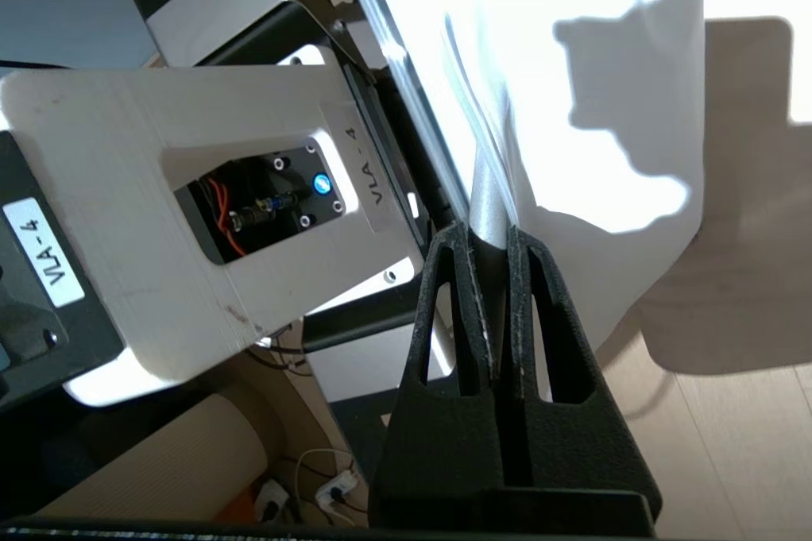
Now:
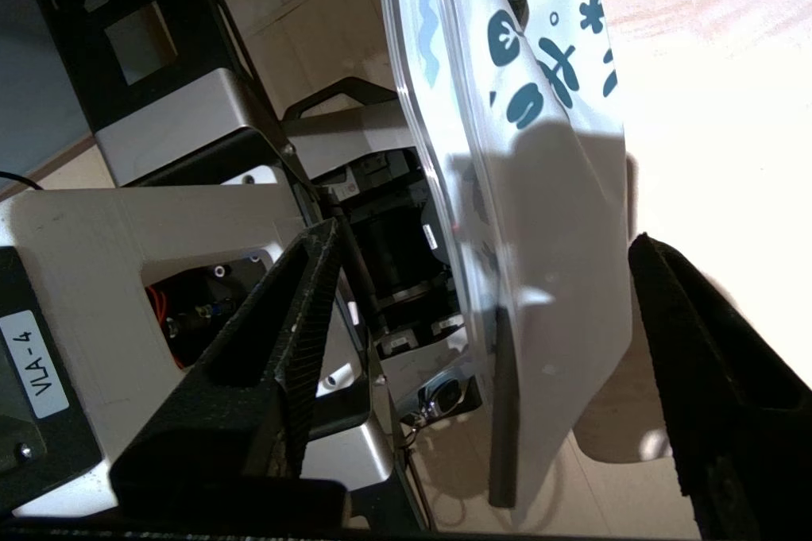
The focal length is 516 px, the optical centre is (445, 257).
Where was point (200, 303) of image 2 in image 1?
[261, 197]
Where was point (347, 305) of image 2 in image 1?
[406, 196]
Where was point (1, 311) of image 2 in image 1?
[4, 199]
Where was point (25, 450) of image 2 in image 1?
[53, 337]
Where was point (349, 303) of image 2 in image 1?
[409, 194]
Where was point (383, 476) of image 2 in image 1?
[446, 371]
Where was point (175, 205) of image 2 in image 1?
[200, 87]
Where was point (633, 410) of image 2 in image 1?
[713, 316]
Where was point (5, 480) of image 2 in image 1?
[32, 365]
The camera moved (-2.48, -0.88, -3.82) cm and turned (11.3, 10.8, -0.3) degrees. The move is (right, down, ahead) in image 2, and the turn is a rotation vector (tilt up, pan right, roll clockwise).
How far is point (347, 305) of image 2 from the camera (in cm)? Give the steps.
In image 1: (406, 196)
Lens distortion: small
Without the rotation = (406, 196) rotated by (-11.3, -10.8, 0.3) degrees = (306, 298)
Shift in x = 306 - 347 = -41 px
Pixels from centre = 306 - 445 = -139 px
Depth = (focal length * move right - pixels from centre * move ahead) / shift = (516 * (-2.48) - (-139) * (-3.82)) / (-41) = (-1279.68 - 530.98) / (-41) = -1810.66 / (-41) = 44.2 cm
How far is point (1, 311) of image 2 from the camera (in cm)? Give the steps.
In image 1: (4, 199)
Lens distortion: small
Without the rotation = (4, 199) rotated by (-11.3, -10.8, 0.3) degrees = (-197, 297)
Shift in x = -197 - 1 = -198 px
Pixels from centre = -197 - 445 = -642 px
Depth = (focal length * move right - pixels from centre * move ahead) / shift = (516 * (-2.48) - (-642) * (-3.82)) / (-198) = (-1279.68 - 2452.44) / (-198) = -3732.12 / (-198) = 18.8 cm
